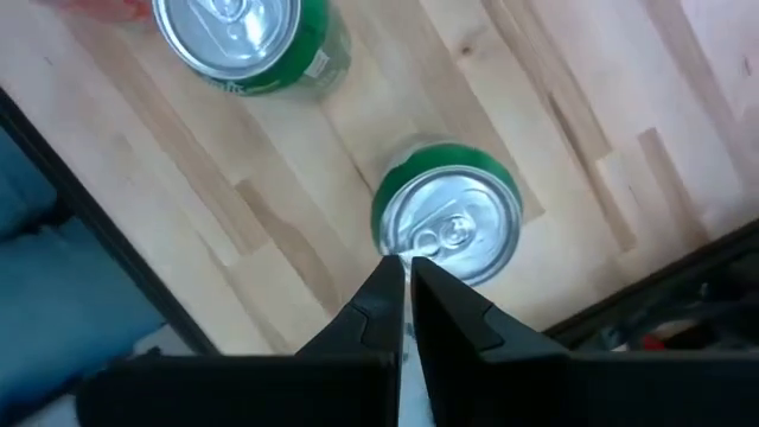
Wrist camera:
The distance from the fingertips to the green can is 4.6 cm.
